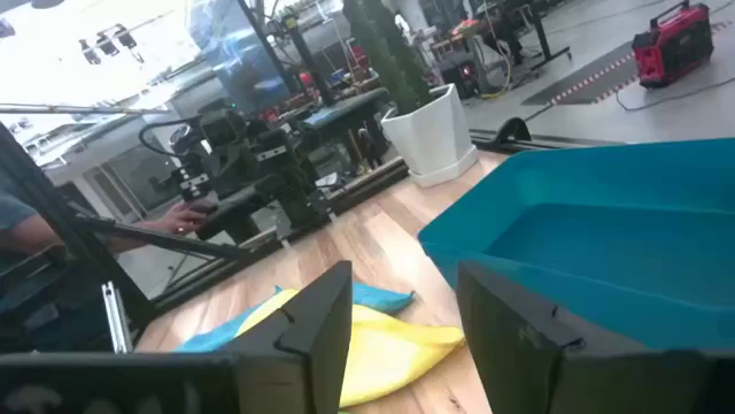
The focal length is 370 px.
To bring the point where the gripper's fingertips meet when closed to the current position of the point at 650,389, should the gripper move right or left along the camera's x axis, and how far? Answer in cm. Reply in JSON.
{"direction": "right", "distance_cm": 2.2}

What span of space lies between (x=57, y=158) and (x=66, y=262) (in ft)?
12.815

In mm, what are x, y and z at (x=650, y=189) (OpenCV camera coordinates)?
(262, -19, 342)

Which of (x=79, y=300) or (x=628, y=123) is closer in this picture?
(x=79, y=300)

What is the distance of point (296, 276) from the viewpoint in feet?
1.944

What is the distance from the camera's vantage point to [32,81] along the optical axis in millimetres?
3393

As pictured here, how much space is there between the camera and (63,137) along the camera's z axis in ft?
11.741

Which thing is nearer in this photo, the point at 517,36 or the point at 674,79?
the point at 674,79

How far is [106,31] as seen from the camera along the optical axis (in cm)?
339.1

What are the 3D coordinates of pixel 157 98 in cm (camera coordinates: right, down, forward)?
(-206.5, -108.8, 363.6)

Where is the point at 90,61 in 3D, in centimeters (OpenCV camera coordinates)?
(-259.5, -137.7, 344.5)

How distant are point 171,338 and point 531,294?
66.0cm

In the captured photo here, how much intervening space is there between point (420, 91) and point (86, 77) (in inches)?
160.85

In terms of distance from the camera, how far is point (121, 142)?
3.712 meters

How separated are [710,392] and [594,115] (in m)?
3.475

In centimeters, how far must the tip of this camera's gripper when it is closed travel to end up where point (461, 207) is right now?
31.6

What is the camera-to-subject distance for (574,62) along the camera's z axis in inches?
167.71

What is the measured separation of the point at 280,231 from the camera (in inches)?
29.45

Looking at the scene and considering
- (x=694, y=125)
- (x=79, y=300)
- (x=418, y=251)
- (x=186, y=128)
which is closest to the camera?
(x=418, y=251)

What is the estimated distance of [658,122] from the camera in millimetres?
2370

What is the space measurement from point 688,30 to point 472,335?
3699mm

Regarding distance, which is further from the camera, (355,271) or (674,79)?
(674,79)

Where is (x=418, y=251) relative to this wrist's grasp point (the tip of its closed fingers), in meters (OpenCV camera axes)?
(0.055, 0.036, 0.378)

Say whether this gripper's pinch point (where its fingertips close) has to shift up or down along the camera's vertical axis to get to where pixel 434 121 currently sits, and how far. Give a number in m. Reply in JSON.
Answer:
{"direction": "up", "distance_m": 0.163}

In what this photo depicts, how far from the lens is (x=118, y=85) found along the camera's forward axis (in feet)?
11.618

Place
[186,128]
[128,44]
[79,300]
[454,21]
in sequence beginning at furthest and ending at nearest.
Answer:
[454,21], [128,44], [79,300], [186,128]

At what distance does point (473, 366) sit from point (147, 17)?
4225 millimetres
